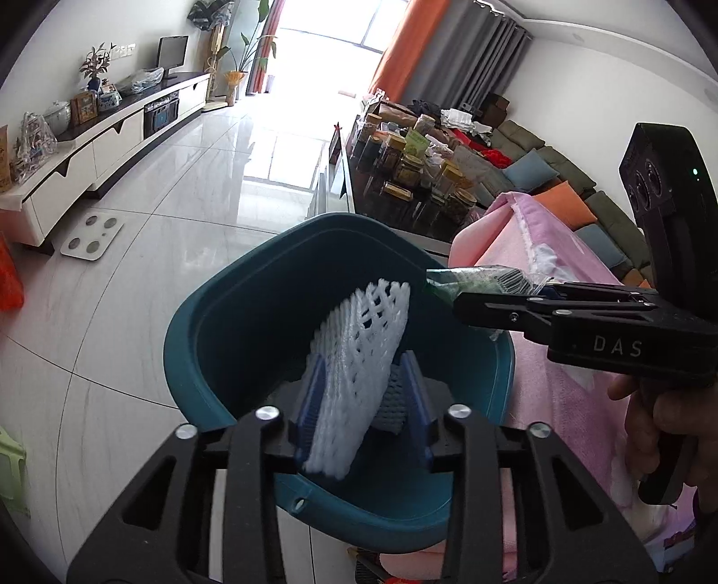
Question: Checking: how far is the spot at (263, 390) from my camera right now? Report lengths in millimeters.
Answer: around 221 millimeters

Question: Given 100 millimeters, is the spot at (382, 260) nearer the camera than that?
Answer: no

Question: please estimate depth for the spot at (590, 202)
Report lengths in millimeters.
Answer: around 1378 millimeters

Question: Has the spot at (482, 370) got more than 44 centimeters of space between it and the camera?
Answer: no

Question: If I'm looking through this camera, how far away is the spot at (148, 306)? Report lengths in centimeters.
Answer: around 71.0 centimeters

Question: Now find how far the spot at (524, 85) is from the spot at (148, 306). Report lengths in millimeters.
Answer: around 3935 millimeters

